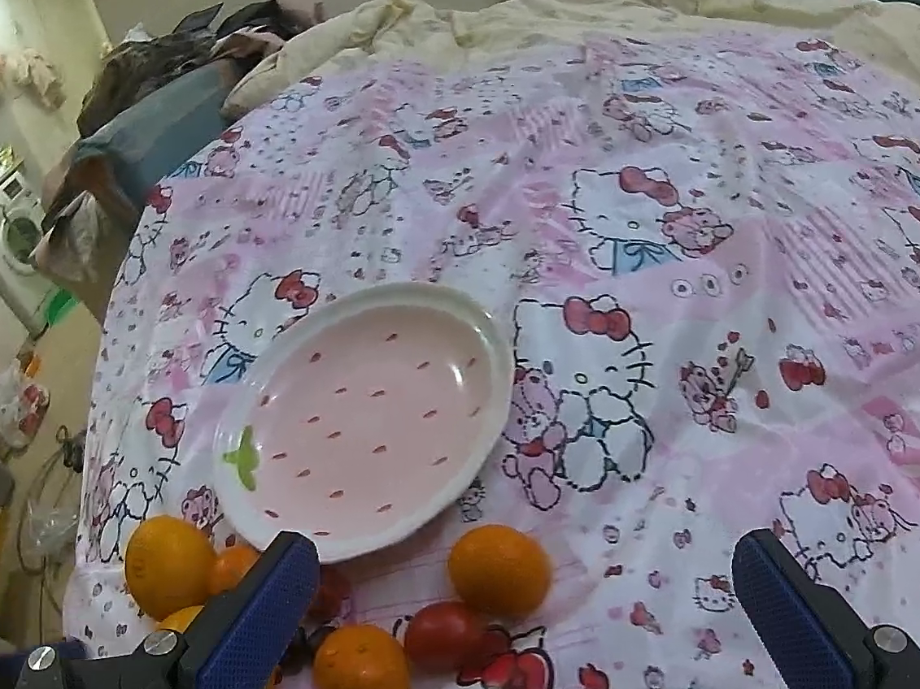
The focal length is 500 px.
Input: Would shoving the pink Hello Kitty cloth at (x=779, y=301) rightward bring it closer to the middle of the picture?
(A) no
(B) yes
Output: A
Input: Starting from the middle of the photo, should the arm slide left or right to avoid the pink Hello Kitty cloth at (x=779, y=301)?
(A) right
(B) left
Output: B
